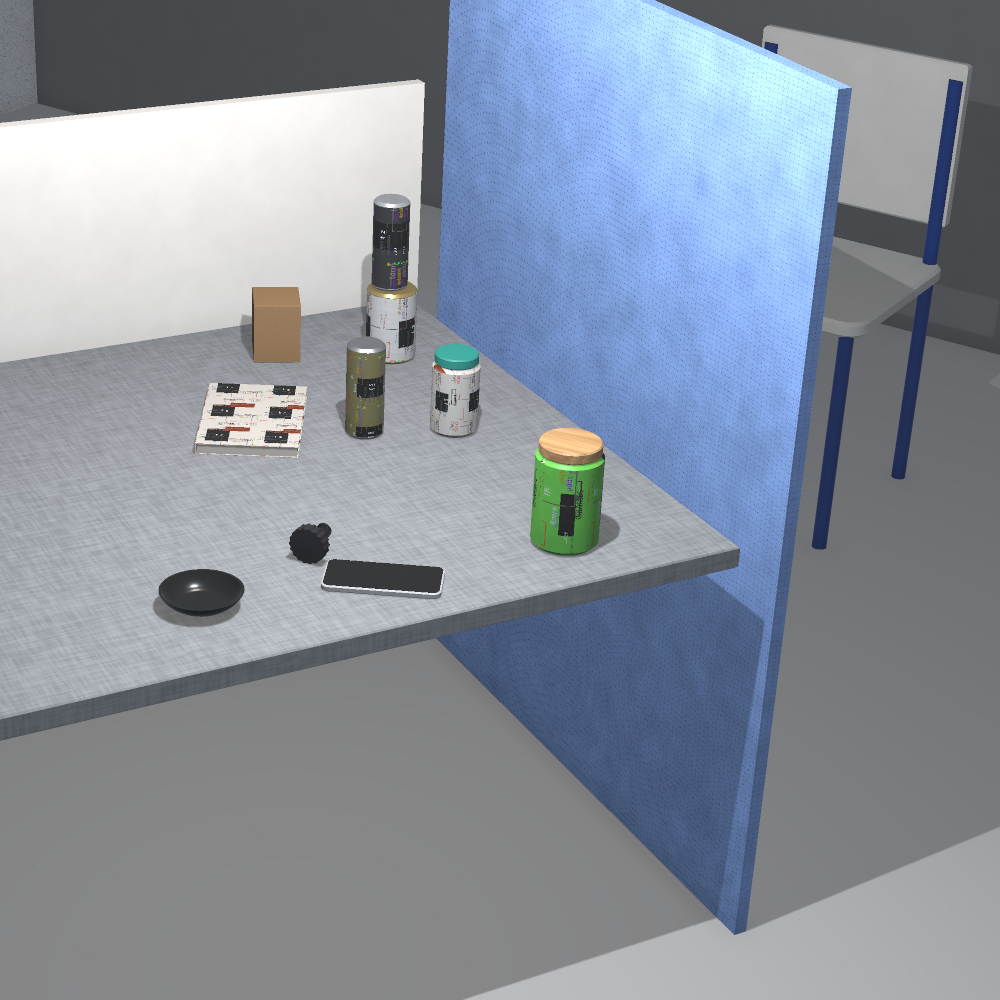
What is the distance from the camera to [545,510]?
106.74 inches

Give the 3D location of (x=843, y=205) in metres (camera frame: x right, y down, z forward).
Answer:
(0.802, -0.688, 5.127)

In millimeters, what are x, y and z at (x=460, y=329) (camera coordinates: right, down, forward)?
(-63, -270, 3480)

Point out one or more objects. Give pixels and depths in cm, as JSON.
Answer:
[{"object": "can", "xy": [365, 387], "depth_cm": 296.8}, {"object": "bowl", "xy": [201, 592], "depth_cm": 259.7}]

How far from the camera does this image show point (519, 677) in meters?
3.52

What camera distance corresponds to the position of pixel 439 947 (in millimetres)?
3021

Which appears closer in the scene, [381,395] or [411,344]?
[381,395]

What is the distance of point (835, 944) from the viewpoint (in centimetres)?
307.2

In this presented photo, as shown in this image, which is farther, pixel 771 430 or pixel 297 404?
pixel 297 404

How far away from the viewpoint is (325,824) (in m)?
3.27

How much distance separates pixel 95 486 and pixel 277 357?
0.47m

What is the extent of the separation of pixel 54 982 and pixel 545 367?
1.12 meters

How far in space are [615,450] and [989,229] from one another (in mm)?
2126

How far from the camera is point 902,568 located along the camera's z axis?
4087mm

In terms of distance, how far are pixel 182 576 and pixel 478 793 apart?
2.976ft

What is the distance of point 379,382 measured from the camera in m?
2.97

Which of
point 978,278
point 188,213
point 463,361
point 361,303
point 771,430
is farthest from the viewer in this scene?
point 978,278

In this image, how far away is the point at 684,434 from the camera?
116.41 inches
